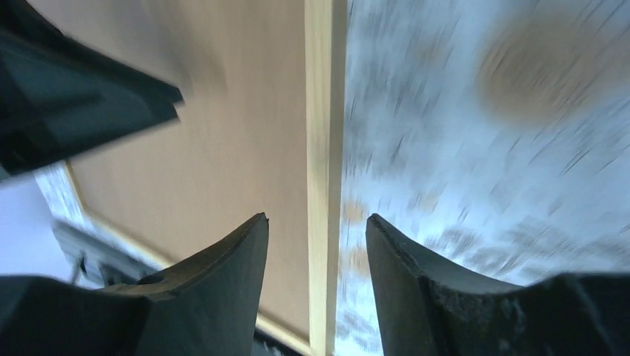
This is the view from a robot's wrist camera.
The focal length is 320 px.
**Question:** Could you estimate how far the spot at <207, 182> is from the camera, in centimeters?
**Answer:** ~26.4 centimeters.

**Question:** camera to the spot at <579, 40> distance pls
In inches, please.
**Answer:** ~4.5 inches.

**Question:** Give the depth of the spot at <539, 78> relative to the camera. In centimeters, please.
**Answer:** ~12.5 centimeters.

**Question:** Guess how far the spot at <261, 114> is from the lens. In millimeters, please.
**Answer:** ~201 millimeters.

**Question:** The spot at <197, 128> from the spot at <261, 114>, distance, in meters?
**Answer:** ~0.070 meters.

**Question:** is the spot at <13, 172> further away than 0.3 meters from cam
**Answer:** No.

